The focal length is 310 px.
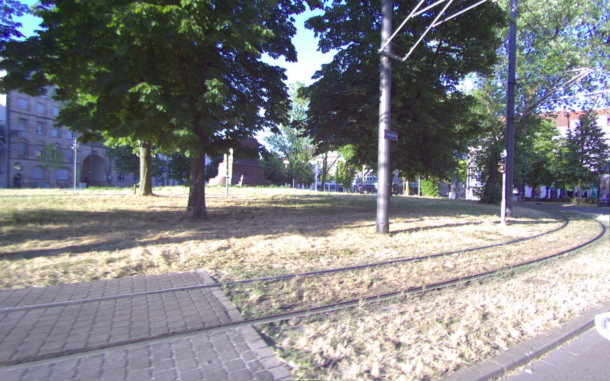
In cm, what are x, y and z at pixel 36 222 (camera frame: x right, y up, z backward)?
(-692, -72, -797)

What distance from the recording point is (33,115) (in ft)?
193

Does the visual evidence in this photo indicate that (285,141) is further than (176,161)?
Yes

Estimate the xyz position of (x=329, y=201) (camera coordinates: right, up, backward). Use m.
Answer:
(1.33, -0.48, -18.32)

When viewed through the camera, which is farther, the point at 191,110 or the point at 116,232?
the point at 191,110

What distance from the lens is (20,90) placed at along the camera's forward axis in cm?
851

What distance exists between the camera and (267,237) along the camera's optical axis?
7.58 m

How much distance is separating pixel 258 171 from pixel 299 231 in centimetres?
3130

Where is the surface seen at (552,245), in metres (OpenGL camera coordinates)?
(7.00, -1.45, -8.96)

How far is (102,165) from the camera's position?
74946 millimetres

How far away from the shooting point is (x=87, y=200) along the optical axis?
1285cm

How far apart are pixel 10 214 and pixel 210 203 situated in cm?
683

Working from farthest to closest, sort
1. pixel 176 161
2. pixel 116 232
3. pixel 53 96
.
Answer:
1. pixel 176 161
2. pixel 53 96
3. pixel 116 232

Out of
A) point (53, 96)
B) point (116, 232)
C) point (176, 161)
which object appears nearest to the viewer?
point (116, 232)

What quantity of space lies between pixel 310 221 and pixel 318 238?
2.62m

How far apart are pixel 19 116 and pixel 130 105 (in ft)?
222

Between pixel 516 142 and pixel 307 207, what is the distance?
66.1 feet

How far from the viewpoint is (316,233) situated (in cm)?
858

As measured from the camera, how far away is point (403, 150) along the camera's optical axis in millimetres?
17044

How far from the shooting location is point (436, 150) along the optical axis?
56.9 ft

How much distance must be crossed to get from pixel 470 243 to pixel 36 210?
12780 mm

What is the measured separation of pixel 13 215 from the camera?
27.3 ft

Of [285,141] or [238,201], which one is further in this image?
[285,141]
